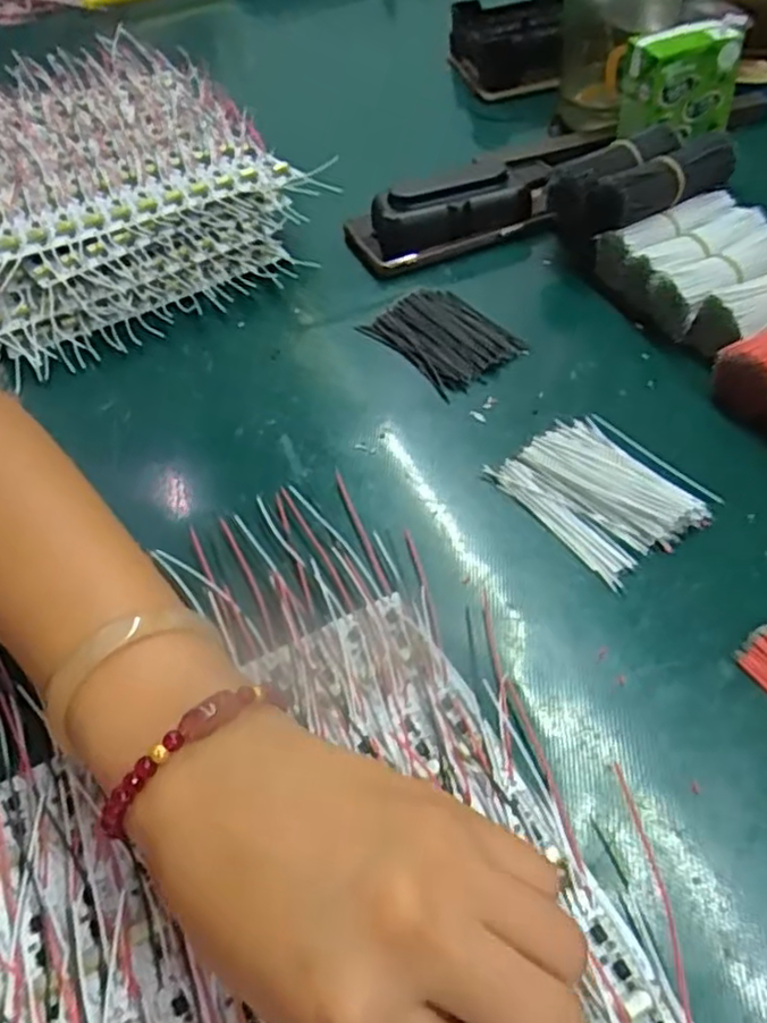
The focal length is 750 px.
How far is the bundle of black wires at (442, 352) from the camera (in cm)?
45.9
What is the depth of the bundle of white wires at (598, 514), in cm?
36.2
